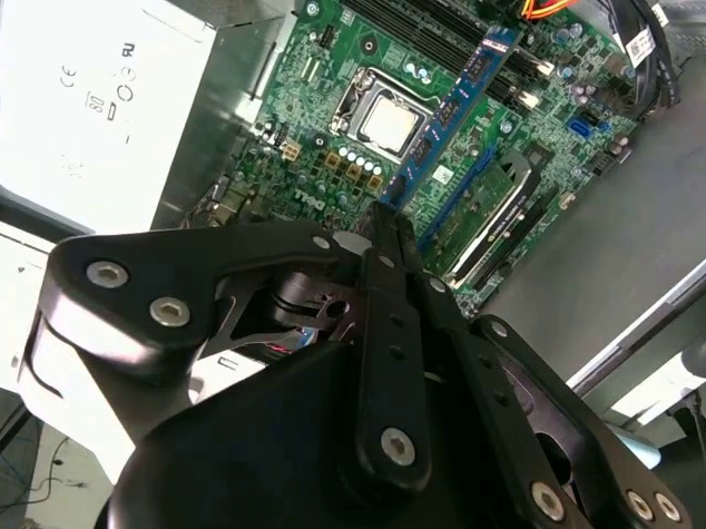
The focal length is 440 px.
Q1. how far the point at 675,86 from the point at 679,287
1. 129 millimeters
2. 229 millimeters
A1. 1. 129 millimeters

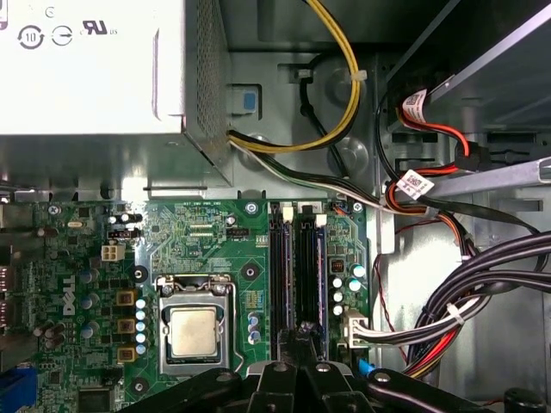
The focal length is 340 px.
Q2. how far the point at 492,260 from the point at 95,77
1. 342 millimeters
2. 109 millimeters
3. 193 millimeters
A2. 3. 193 millimeters

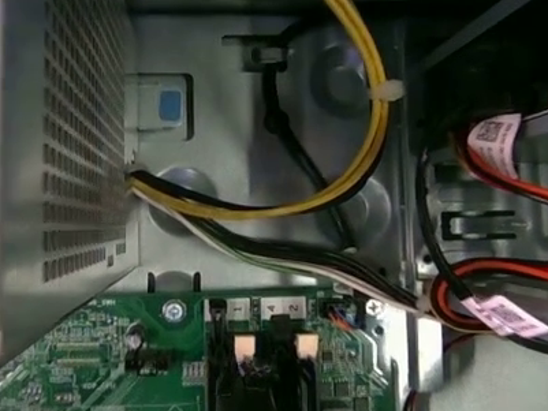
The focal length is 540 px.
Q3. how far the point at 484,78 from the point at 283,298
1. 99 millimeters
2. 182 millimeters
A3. 1. 99 millimeters

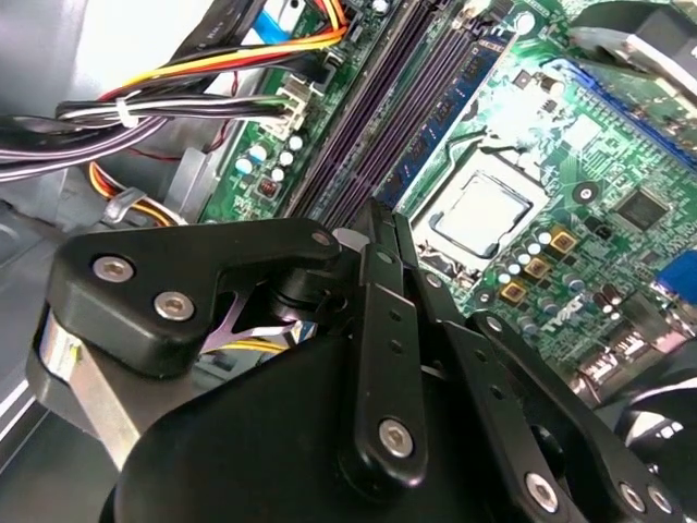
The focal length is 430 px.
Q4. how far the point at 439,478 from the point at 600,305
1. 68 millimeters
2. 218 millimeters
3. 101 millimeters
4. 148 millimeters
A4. 2. 218 millimeters

